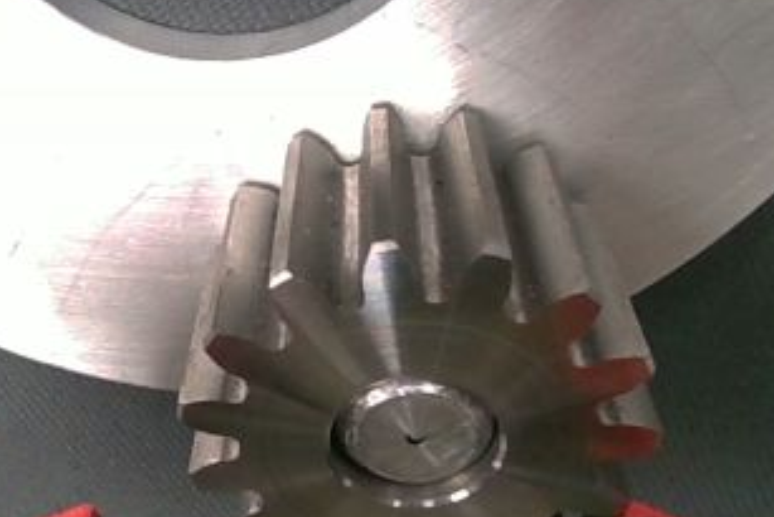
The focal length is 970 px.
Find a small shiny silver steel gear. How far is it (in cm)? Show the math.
Pixel: (419, 366)
Edge pixels: (197, 436), (613, 275)
Apparent size = sqrt((613 - 197)**2 + (436 - 275)**2) = 446 px
Real size ~ 3.9 cm
Depth = focal length * real size / apparent size = 970 * 3.9 / 446 = 8.5 cm
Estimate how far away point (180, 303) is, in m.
0.107
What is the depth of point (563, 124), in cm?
9.5
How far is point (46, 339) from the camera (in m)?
0.113
